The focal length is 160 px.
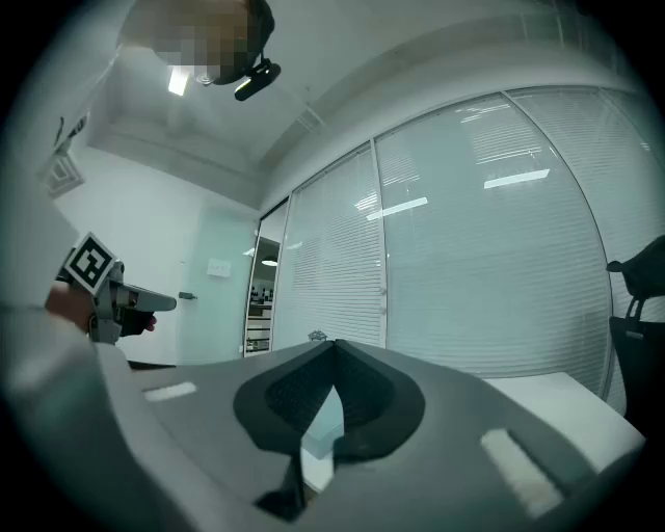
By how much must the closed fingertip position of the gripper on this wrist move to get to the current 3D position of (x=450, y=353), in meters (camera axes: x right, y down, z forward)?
(0.478, 0.317, 0.391)

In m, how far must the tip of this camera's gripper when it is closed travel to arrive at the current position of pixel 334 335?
0.879

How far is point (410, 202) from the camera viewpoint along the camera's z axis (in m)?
0.757

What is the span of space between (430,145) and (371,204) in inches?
20.39

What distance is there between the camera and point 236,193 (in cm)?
201.0

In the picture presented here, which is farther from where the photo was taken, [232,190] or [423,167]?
[232,190]

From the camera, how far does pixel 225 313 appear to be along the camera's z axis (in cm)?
171.8

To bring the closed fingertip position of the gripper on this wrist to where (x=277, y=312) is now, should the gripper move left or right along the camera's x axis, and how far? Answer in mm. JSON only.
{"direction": "left", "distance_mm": 501}

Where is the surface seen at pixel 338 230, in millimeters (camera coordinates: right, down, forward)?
(29, -227, 1075)

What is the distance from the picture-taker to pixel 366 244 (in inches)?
35.35

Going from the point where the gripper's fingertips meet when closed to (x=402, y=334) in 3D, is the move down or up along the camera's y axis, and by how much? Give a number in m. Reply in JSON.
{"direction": "down", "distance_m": 0.275}

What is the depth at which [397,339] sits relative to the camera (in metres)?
0.662

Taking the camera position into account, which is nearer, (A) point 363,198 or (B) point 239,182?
(A) point 363,198

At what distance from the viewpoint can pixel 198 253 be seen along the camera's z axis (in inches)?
60.90

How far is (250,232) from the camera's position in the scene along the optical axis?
6.863 ft

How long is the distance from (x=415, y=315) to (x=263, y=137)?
277.5cm

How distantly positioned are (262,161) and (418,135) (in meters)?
2.434

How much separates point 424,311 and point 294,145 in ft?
8.500

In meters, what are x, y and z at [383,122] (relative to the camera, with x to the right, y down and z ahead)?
(0.397, -1.123, 0.973)

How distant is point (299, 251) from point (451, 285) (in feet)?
3.631

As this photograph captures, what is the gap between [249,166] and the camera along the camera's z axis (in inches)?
86.40

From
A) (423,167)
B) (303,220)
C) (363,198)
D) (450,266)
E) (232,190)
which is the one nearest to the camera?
(450,266)

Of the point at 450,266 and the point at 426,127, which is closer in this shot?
the point at 450,266

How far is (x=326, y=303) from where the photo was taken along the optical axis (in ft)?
3.256

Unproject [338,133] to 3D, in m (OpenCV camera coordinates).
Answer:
(0.042, -1.322, 1.340)

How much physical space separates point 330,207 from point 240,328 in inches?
75.09

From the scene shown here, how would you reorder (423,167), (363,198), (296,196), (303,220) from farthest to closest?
1. (296,196)
2. (303,220)
3. (363,198)
4. (423,167)
